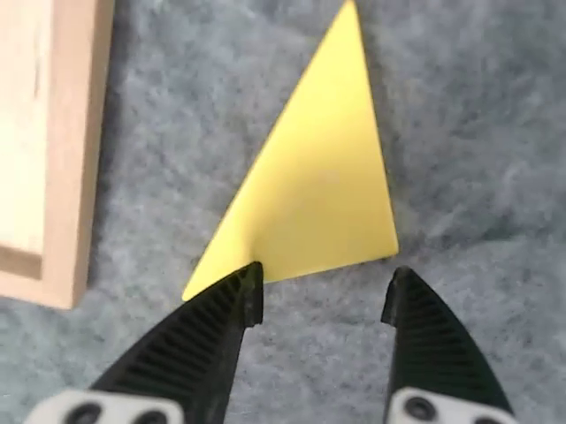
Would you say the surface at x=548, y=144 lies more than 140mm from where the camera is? no
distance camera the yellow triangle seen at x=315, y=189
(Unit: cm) about 11.2cm
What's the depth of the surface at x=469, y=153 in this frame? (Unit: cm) about 11.2cm
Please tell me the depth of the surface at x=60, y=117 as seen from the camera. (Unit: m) about 0.099m
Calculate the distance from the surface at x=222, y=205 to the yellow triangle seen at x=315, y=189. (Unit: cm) about 2.9cm
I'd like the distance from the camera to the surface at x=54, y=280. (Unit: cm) about 12.3cm
